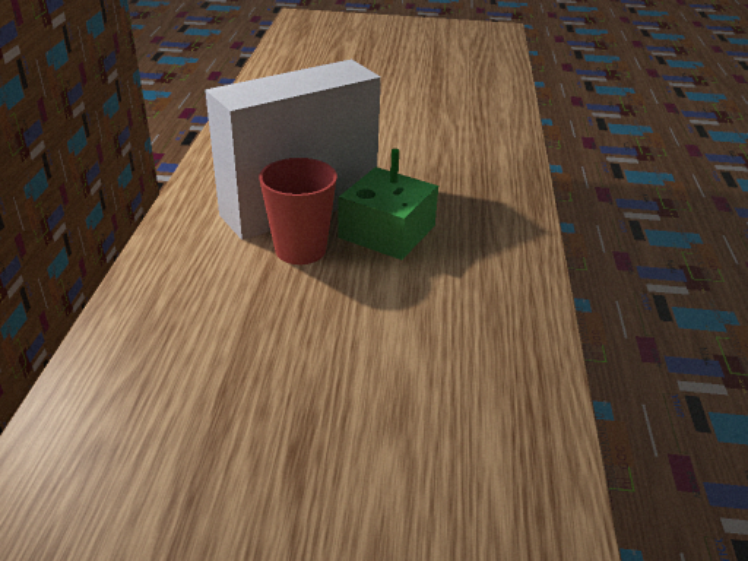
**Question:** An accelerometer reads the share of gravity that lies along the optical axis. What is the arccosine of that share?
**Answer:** 53 deg

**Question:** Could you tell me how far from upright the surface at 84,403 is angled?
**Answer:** 90 deg

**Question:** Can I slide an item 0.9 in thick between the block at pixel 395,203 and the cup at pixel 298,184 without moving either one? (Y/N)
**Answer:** N

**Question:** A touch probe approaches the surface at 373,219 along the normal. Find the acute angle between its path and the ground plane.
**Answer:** 0 deg

